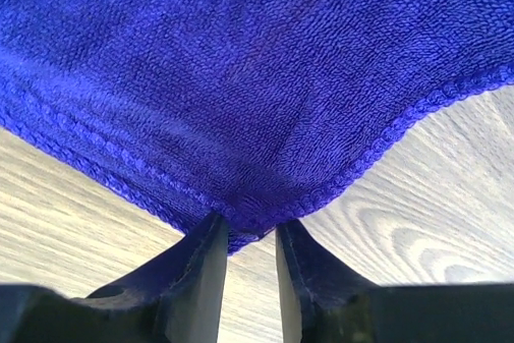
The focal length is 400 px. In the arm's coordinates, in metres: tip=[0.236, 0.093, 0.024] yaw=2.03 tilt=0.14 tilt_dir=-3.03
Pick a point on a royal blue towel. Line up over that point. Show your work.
Royal blue towel: pixel (226, 63)
Where the gripper would land: (251, 214)
Offset right in the picture ≈ -0.003 m
Offset up in the picture ≈ 0.065 m
Picture right, in the arm's axes = (cos(yaw), sin(yaw)) = (cos(2.03), sin(2.03)) = (-0.443, 0.896)
Picture up, in the arm's axes = (-sin(yaw), cos(yaw)) = (-0.896, -0.443)
Move = offset right · picture right + offset up · picture up = -0.003 · (-0.443, 0.896) + 0.065 · (-0.896, -0.443) = (-0.057, -0.031) m
Target = tip + move = (0.236, 0.093) + (-0.057, -0.031) = (0.179, 0.062) m
Distance to move = √((-0.057)² + (-0.031)²) = 0.065 m
Lined up already (within 0.02 m)? 0.065 ≥ 0.02, so no
